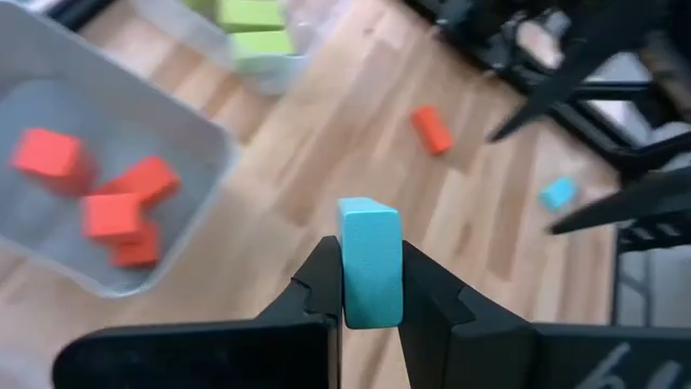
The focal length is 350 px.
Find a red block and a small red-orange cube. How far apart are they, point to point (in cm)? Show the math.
Red block: pixel (149, 179), depth ≈ 26.9 cm
Small red-orange cube: pixel (113, 220), depth ≈ 23.7 cm
Offset in the image plane ≈ 3.0 cm
Depth offset = 26.9 - 23.7 = 3.2 cm
Distance = √(offset in the image plane² + depth offset²) = √(3.0² + 3.2²) = 4.4 cm
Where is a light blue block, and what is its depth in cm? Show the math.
Pixel: (370, 230)
Opposite edges: (343, 264), (401, 261)
Size in pixels = √((401 - 343)² + (264 - 261)²) = 58 px
Real size ≈ 1.5 cm
Distance from the camera = focal length · real size / size in pixels = 350 · 1.5 / 58 = 9.1 cm
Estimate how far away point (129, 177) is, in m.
0.264
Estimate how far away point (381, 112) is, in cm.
43.3
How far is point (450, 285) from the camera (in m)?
0.075
